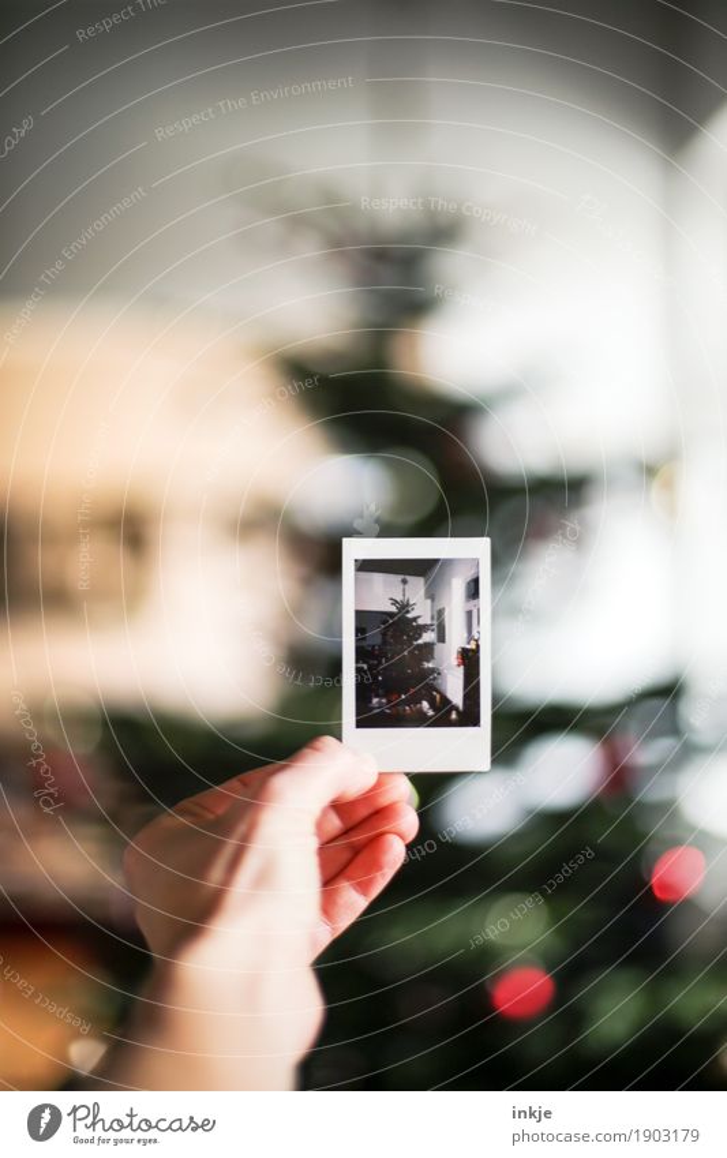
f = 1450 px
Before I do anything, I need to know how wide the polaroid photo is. 0.052 metres
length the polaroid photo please 0.085 metres
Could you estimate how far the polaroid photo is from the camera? 0.529 metres
